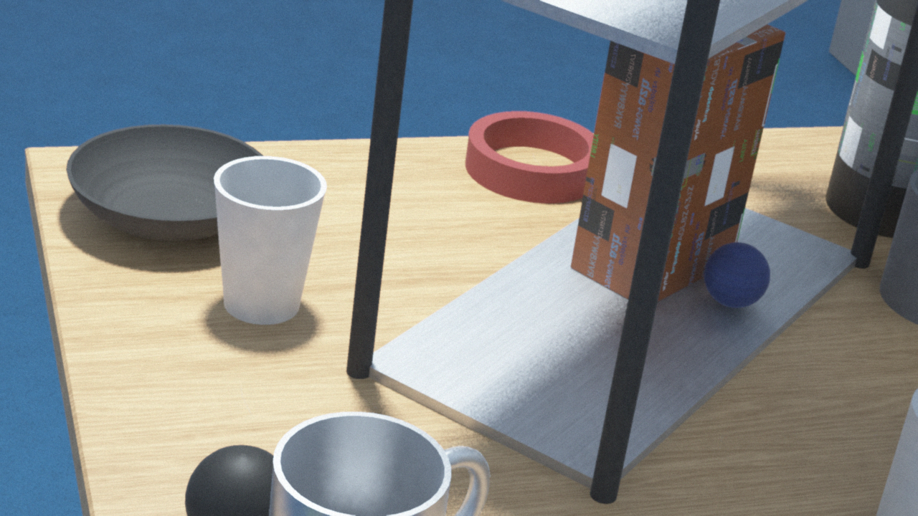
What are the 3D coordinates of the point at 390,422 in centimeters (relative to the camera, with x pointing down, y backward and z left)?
(7.7, -80.9, 3.2)

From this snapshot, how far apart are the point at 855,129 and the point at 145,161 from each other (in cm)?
49.1

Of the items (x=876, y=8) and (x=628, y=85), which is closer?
(x=628, y=85)

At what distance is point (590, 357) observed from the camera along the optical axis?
40.23 inches

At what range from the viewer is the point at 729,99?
104.2 cm

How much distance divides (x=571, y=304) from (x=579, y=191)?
0.15m

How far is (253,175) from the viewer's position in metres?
1.03

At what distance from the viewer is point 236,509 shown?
0.81m

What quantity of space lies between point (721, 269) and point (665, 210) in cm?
25.6

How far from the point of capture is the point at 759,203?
4.062 feet

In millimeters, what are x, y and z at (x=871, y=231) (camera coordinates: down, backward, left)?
(-18, -1158, -277)

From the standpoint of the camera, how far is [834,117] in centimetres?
288.8

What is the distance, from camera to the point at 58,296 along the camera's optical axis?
102.4 centimetres

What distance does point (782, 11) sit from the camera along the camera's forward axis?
869 millimetres

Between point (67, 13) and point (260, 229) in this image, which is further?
point (67, 13)

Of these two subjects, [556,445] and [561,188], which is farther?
[561,188]

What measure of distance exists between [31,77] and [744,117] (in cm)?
180.6

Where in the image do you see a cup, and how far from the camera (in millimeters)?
(266,235), 984 millimeters
